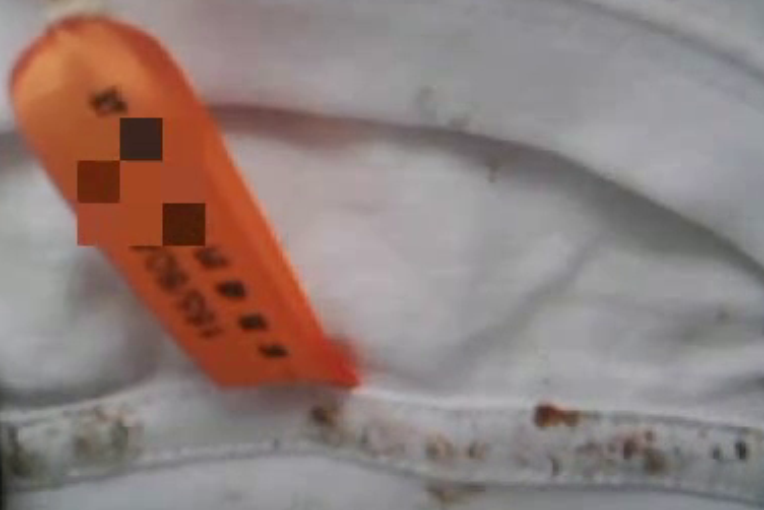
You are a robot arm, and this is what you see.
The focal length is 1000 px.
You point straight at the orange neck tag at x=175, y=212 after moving 23 mm to the left and 33 mm up.
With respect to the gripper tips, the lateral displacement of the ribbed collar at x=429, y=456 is 4 mm to the right.
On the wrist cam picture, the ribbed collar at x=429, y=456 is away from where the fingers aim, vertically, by 4 mm down.
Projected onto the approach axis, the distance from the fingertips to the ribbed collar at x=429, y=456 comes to 6 mm.
